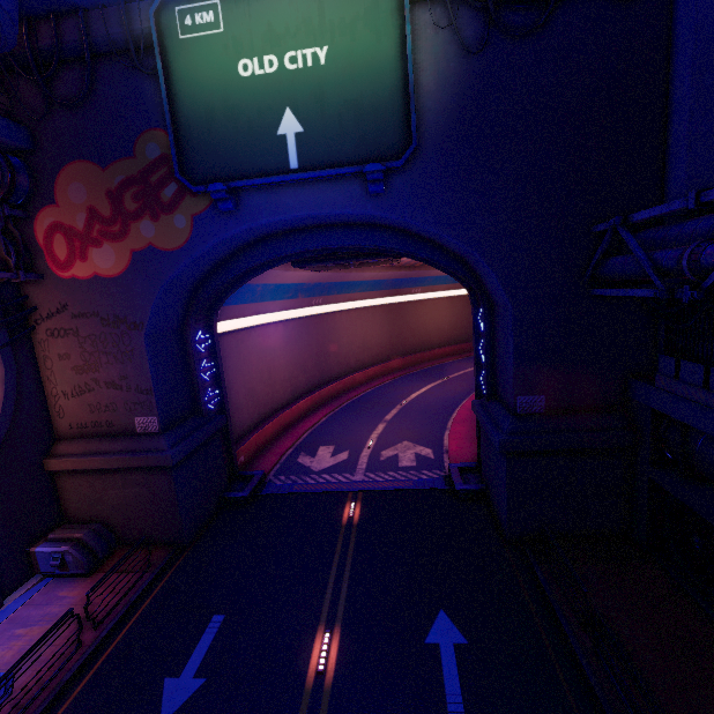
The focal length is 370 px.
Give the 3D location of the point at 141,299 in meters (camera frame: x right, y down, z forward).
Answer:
(-7.87, -2.10, 13.58)

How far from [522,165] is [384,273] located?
24.7 metres

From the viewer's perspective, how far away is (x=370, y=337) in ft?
129

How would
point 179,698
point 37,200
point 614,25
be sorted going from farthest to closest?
1. point 37,200
2. point 614,25
3. point 179,698

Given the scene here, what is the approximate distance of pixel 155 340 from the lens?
47.4ft

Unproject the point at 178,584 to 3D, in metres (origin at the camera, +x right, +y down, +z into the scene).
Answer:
(-6.21, 7.90, 13.03)

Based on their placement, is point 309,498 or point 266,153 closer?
point 266,153

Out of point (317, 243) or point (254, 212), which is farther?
point (317, 243)

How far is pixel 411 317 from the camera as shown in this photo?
44202mm

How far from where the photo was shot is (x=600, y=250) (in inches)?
423

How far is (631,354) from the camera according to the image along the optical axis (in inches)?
480

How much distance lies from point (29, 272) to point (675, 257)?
65.8 ft

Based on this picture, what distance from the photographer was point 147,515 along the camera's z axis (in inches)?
581

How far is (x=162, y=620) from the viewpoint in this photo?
37.9ft

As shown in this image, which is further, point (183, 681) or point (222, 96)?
point (222, 96)

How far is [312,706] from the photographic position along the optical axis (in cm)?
877

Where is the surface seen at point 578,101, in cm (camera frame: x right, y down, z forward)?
(668, -772, 1100)

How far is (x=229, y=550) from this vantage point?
572 inches

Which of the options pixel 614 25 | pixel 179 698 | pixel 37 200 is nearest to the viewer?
pixel 179 698

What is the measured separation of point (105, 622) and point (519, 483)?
14.0 metres

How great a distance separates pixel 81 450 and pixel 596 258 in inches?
767

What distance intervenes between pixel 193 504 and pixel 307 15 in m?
17.6

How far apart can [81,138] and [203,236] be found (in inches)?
208
